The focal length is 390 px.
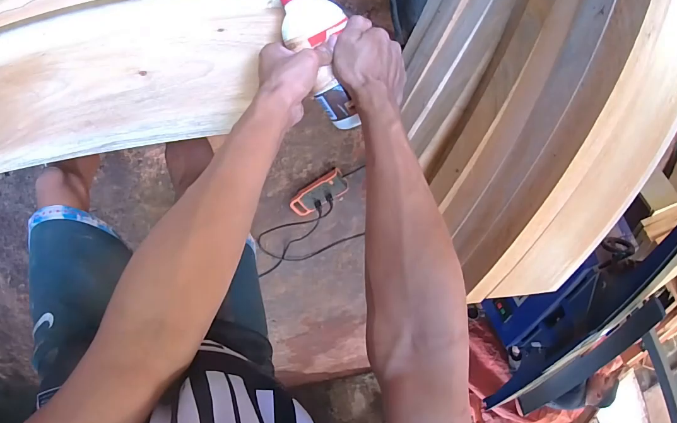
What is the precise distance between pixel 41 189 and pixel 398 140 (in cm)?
49.2

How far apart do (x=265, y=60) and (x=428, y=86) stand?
0.23m

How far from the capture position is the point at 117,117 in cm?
45.1

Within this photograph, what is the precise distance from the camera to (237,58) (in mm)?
460

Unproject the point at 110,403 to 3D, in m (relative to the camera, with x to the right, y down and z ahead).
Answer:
(-0.123, 0.112, 0.174)

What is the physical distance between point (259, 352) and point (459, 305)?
0.30 m

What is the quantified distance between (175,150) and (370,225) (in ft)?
1.62

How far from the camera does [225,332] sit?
1.511 feet

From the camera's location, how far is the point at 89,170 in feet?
2.01

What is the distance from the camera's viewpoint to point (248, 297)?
0.52 m

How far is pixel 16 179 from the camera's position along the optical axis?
2.837 feet

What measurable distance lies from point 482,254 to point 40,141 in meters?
0.60

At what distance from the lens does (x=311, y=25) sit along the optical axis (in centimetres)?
40.1

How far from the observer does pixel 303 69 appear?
0.37m

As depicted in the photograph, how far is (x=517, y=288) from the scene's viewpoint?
1.608 feet

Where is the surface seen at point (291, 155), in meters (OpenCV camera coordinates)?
(-0.142, -0.173, 1.193)

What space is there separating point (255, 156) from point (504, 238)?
0.918 feet

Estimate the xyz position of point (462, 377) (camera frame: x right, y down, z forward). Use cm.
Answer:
(9.9, 11.9, 26.2)
